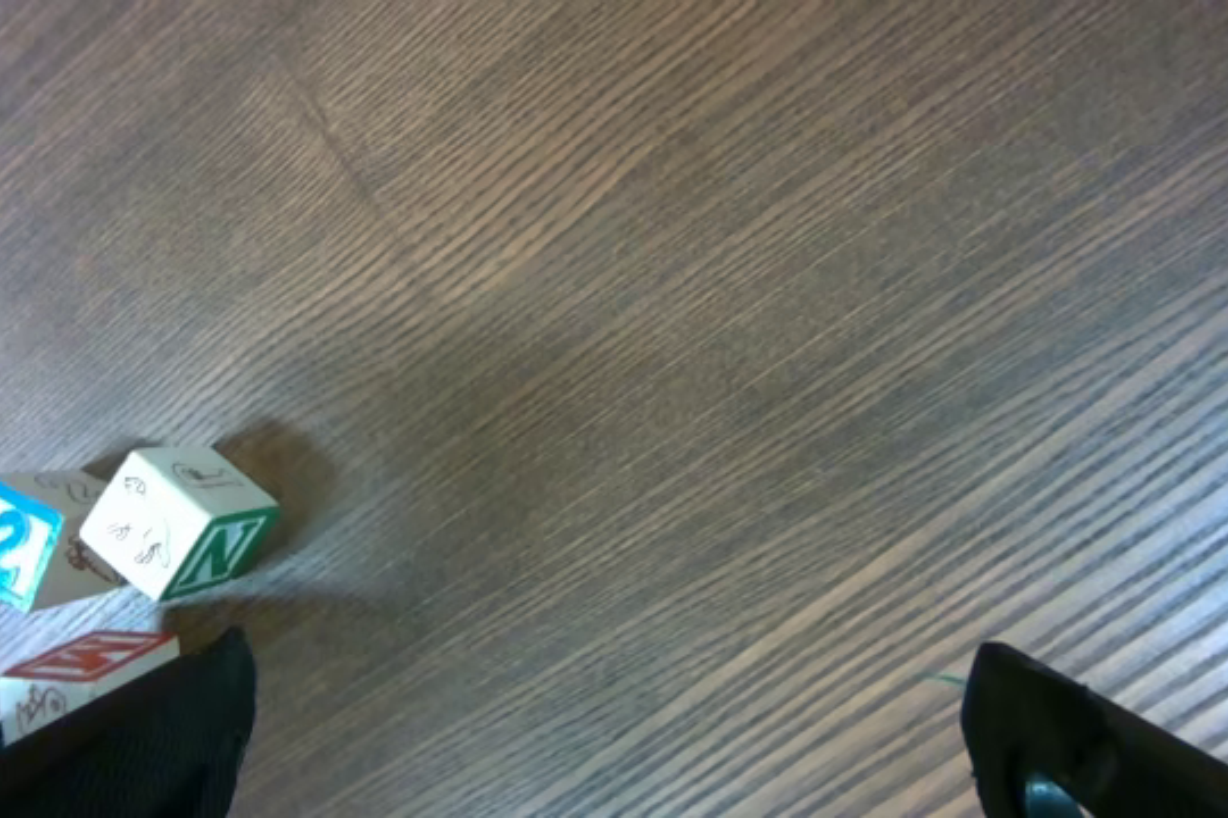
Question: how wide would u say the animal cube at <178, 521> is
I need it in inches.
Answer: ~1.7 inches

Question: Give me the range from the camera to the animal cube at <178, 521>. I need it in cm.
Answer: ~18.9 centimeters

